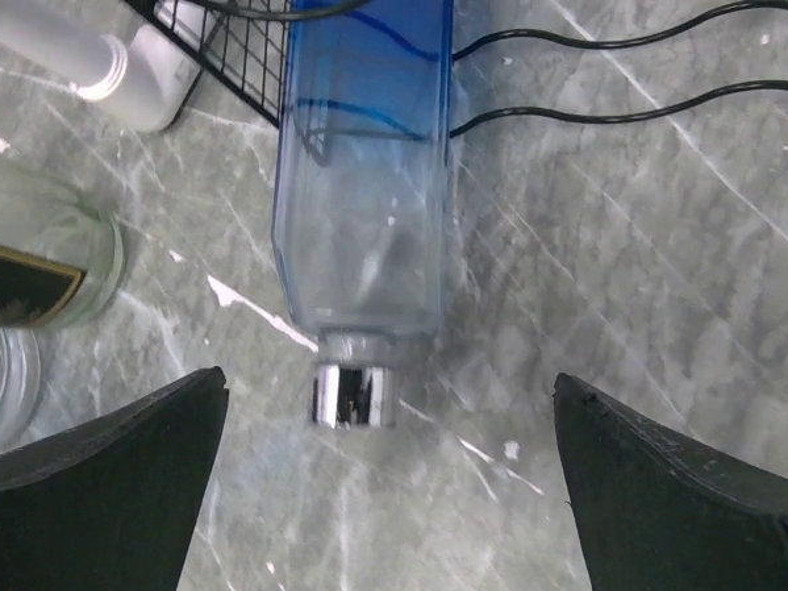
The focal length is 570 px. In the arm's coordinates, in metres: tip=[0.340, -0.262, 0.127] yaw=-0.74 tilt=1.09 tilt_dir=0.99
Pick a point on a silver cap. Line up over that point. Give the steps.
Silver cap: at (351, 395)
Where the gripper would land: (467, 402)
Error right in the image ≈ -0.028 m
Error up in the image ≈ -0.001 m
Image right, in the arm's axes = (cos(yaw), sin(yaw)) = (cos(-0.74), sin(-0.74)) = (0.738, -0.674)
Image up, in the arm's axes = (-sin(yaw), cos(yaw)) = (0.674, 0.738)
Move = error right × image right + error up × image up = -0.028 × (0.738, -0.674) + (-0.001) × (0.674, 0.738) = (-0.021, 0.018) m
Target = tip + move = (0.340, -0.262) + (-0.021, 0.018) = (0.319, -0.244) m
Length of the move = √((-0.021)² + 0.018²) = 0.028 m
Already lined up (within 0.02 m)? 0.028 ≥ 0.02, so no
